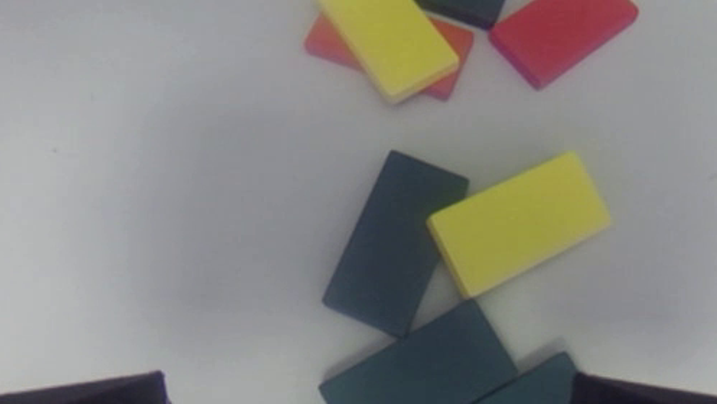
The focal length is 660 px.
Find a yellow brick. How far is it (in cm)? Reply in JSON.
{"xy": [534, 215], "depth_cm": 15.5}
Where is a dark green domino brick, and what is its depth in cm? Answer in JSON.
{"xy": [432, 374], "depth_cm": 14.8}
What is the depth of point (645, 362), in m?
0.151
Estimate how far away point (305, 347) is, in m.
0.157
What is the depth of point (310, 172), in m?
0.170
